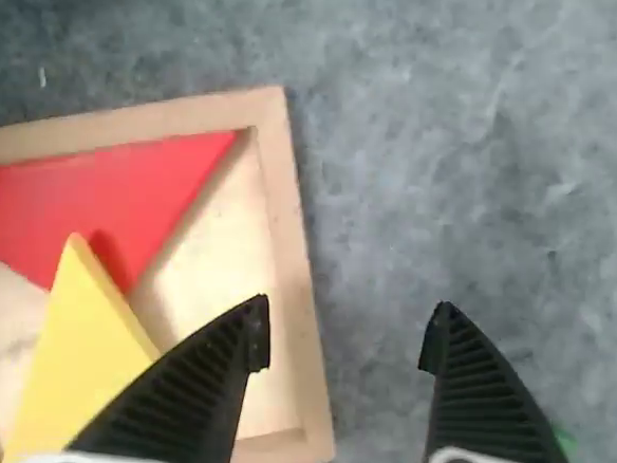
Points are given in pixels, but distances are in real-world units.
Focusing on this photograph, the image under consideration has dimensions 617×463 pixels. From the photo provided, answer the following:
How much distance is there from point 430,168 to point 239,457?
115mm

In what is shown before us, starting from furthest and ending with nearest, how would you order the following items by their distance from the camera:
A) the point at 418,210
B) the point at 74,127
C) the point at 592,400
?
1. the point at 592,400
2. the point at 418,210
3. the point at 74,127

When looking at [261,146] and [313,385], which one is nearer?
[261,146]

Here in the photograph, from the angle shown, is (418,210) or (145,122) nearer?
(145,122)

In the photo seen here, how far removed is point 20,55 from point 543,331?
0.188 meters

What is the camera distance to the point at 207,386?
3.75 inches

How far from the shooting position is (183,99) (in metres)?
0.134

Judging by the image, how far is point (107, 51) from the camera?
0.135 metres

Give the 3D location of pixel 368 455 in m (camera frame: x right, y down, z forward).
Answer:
(0.022, 0.082, 0.173)

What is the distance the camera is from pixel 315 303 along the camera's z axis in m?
0.159

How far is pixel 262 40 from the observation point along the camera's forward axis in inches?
5.49

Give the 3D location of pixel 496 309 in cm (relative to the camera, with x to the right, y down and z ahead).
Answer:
(6.6, 2.7, 16.7)

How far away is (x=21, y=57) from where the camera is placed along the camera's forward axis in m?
0.132

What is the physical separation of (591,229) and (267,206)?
0.366ft

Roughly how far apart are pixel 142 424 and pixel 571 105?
153 millimetres

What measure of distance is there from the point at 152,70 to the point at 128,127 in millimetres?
18

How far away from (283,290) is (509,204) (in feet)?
0.263

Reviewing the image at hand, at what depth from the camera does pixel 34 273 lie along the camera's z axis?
5.48 inches

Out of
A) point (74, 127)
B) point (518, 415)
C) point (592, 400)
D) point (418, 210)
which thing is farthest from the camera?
point (592, 400)

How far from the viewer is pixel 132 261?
143mm

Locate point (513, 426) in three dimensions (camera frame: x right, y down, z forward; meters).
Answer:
(0.036, 0.034, 0.084)

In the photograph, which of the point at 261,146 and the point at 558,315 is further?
the point at 558,315

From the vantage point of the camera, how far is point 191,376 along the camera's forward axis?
97 millimetres
